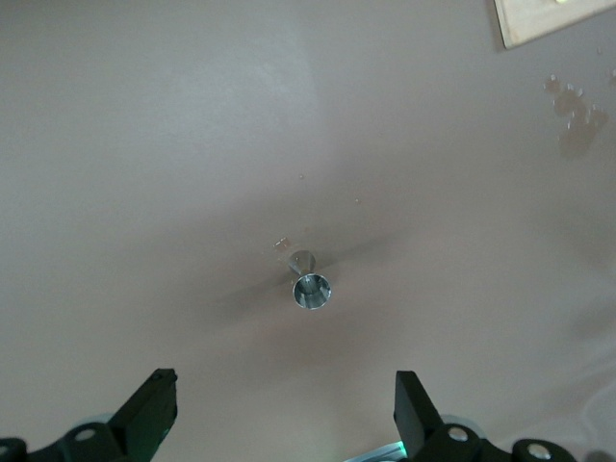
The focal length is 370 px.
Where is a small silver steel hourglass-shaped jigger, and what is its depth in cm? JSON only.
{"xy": [315, 295], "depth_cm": 57.2}
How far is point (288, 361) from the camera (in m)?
0.61
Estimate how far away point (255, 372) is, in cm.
61.1
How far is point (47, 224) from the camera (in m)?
0.51
